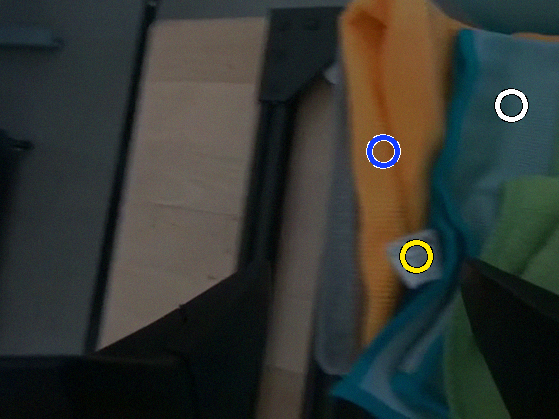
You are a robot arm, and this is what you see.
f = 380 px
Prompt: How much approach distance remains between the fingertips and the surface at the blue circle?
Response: 52 mm

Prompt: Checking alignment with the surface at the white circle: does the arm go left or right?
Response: right

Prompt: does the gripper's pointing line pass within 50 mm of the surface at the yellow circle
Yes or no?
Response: yes

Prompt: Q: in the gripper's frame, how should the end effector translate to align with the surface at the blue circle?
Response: right: 9 mm and up: 27 mm

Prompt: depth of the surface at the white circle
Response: 169 mm

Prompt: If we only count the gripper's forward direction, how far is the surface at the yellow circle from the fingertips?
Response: 32 mm

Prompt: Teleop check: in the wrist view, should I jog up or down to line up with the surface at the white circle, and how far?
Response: up: 43 mm

